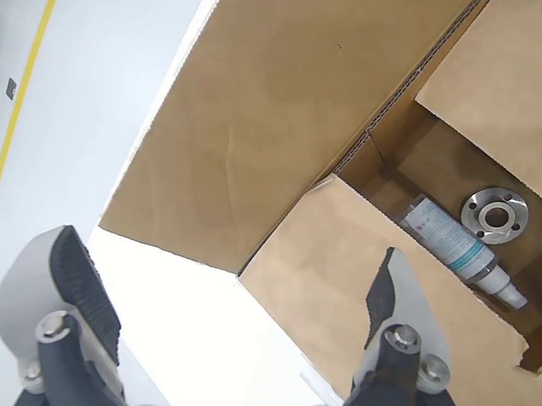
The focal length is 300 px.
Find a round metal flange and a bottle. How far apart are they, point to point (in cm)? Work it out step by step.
Round metal flange: at (493, 213), depth ≈ 29.0 cm
Bottle: at (459, 251), depth ≈ 27.8 cm
Offset in the image plane ≈ 5.9 cm
Depth offset = 29.0 - 27.8 = 1.2 cm
Distance = √(offset in the image plane² + depth offset²) = √(5.9² + 1.2²) = 6.0 cm
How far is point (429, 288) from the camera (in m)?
0.189
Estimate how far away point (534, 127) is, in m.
0.173
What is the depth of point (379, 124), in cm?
21.1
